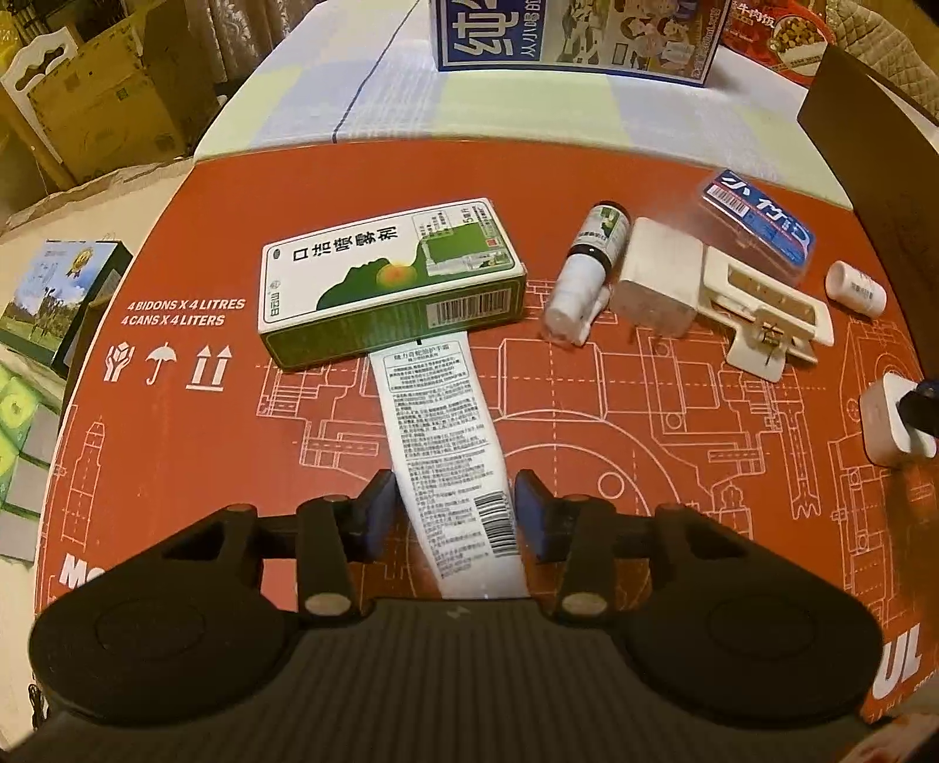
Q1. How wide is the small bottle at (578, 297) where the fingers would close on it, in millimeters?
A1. 21mm

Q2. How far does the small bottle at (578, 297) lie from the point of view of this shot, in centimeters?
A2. 18.8cm

